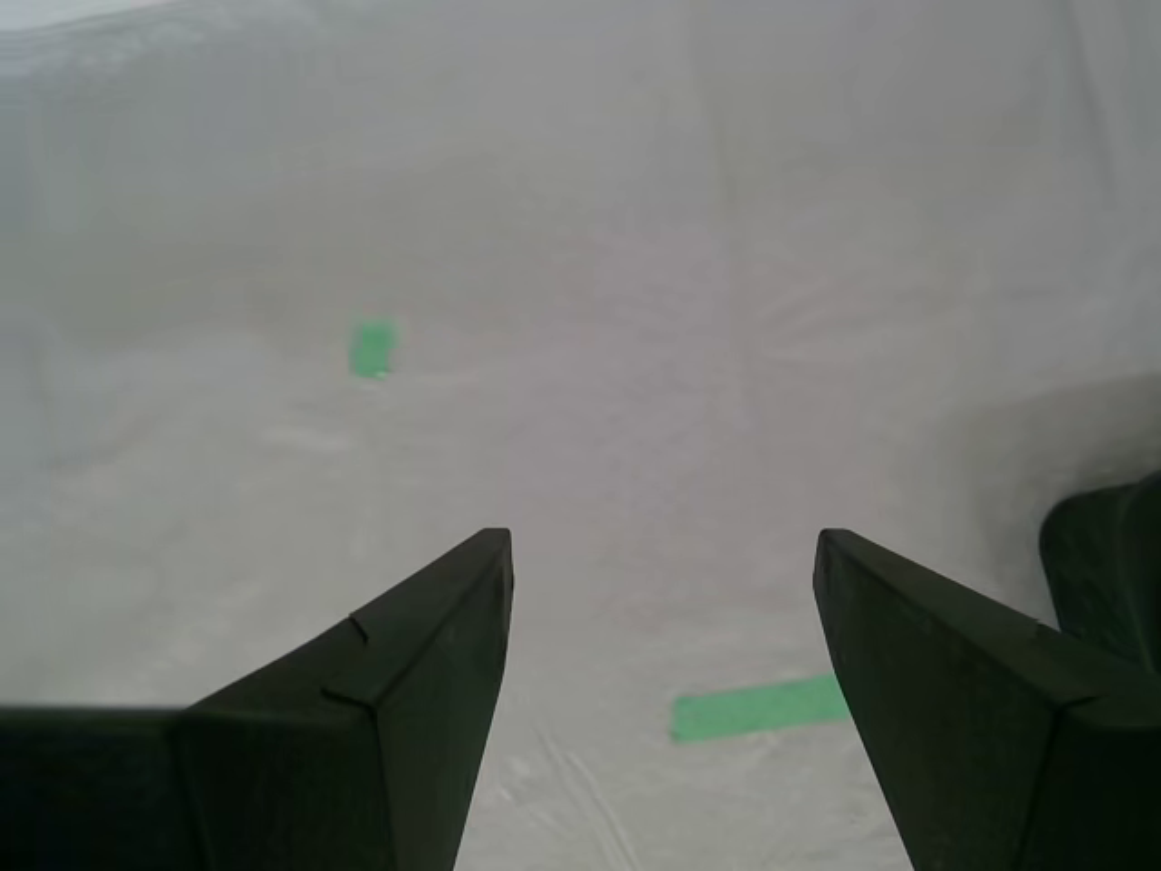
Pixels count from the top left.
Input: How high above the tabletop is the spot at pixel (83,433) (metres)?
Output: 0.000
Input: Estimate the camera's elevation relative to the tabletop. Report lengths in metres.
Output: 0.319
